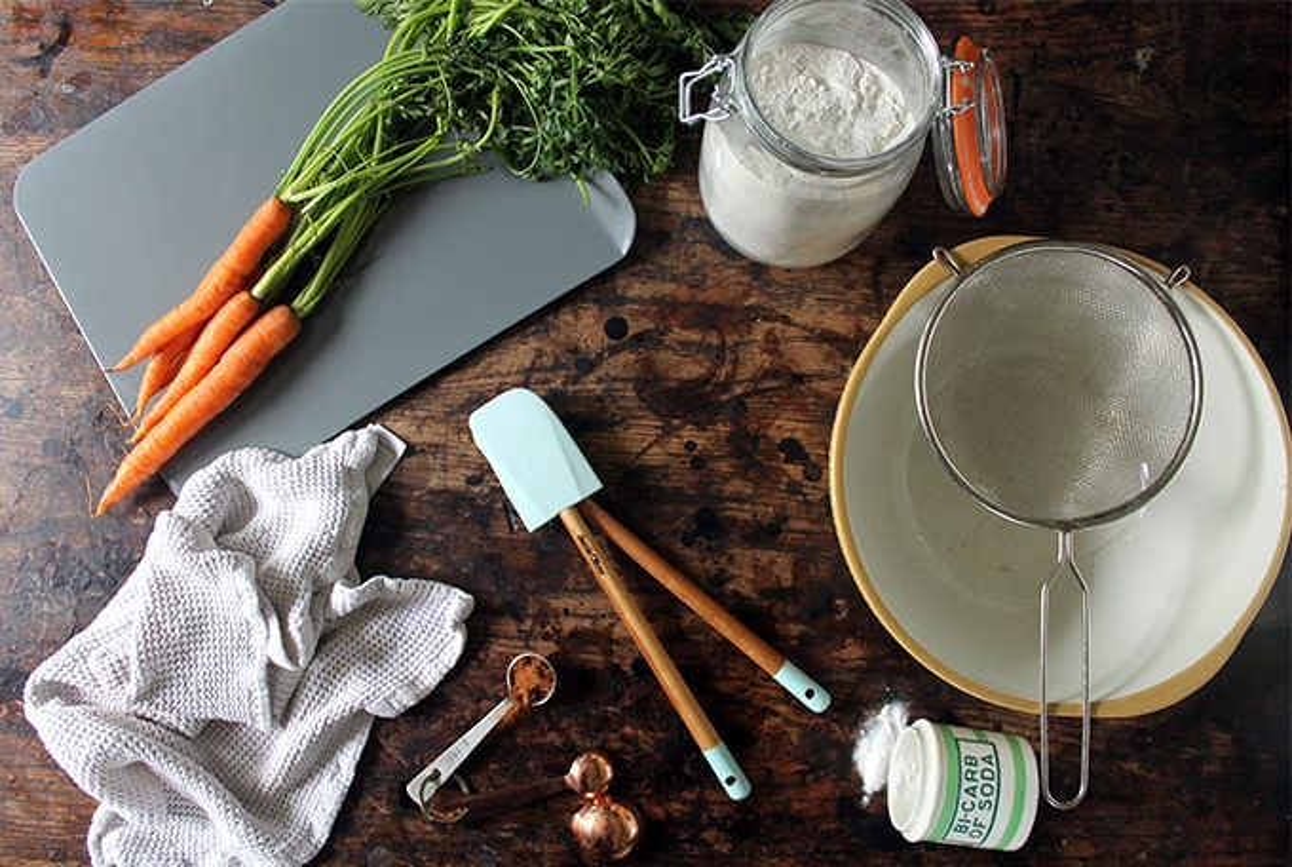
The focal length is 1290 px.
estimated width of the fine mesh sieve - 0.17 m
larger item between the fine mesh sieve and the carrot at column 206, row 400 - the fine mesh sieve
object length the spatula at column 557, row 495 - 0.28 m
